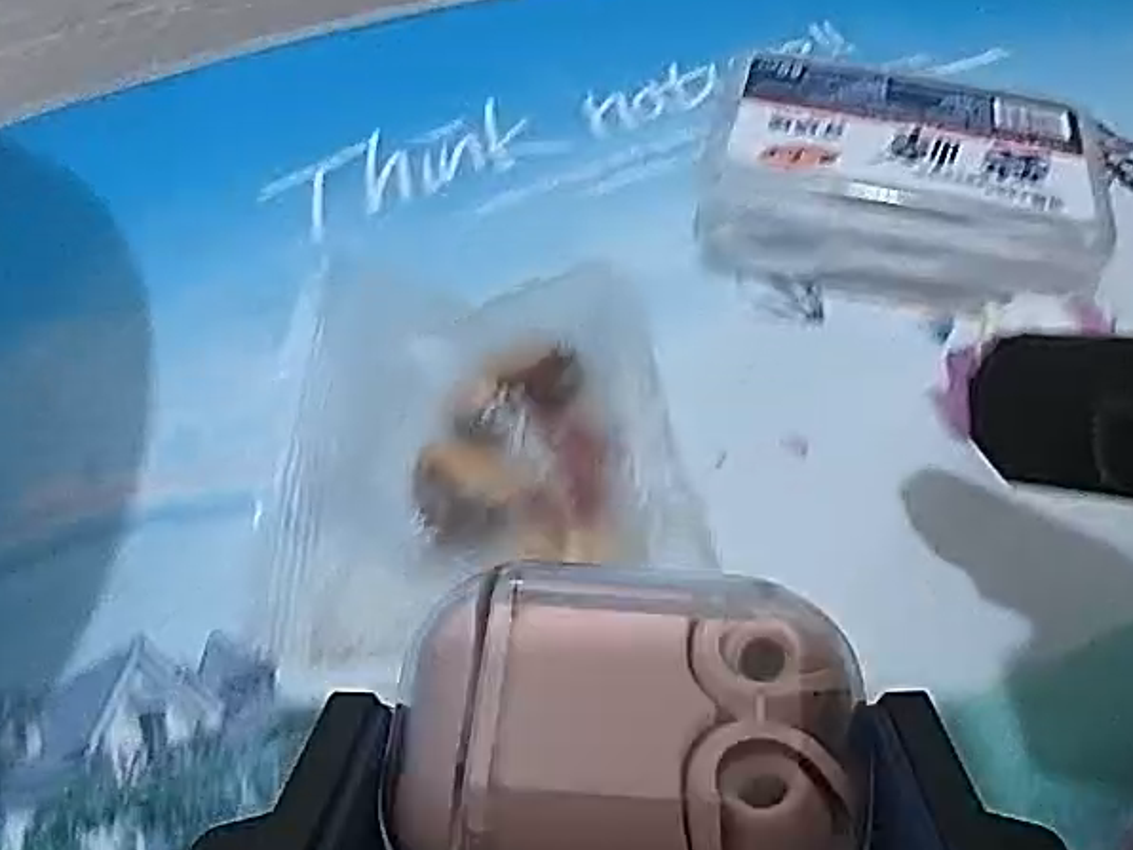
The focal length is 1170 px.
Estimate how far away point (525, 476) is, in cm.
17.6
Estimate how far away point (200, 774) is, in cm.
15.0
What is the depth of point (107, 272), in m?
0.226
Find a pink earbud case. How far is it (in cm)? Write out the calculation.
Position in the image: (624, 788)
Endpoints: (402, 748), (857, 783)
Span in the image = sqrt((857 - 402)**2 + (783 - 748)**2) = 456 px
True span ~ 4.3 cm
Distance = focal length * true span / span in the image = 1170 * 4.3 / 456 = 11.0 cm
